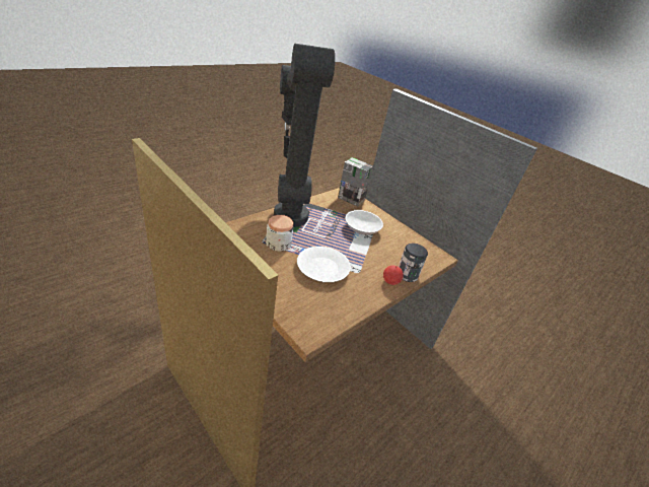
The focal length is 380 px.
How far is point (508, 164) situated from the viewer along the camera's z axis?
1300 millimetres

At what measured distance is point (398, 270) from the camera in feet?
3.842

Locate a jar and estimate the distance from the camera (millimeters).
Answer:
(279, 232), 1195 millimeters

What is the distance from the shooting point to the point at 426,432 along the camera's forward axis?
4.936 feet

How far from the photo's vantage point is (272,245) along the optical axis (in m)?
1.226

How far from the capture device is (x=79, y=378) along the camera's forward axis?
145.7 cm

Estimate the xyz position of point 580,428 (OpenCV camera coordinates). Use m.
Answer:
(1.110, 0.803, 1.628)

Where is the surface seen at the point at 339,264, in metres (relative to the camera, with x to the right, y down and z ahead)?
(0.048, 0.068, 1.227)

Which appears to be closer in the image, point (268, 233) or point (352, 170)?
point (268, 233)

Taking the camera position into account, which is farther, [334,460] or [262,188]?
[262,188]

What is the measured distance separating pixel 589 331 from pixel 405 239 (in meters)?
1.492

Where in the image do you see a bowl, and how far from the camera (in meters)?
(363, 222), 1.456 meters

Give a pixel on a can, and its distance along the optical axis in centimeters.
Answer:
(413, 261), 116.8 centimeters

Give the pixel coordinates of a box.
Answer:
[355, 182]

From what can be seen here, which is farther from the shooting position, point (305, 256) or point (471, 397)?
point (471, 397)

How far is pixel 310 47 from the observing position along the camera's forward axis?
1009 mm

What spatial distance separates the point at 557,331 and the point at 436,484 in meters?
1.217

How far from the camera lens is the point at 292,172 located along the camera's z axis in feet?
4.106

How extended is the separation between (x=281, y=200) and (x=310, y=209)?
0.648ft

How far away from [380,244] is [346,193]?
30.2cm

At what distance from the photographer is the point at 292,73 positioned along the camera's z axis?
103.9 cm
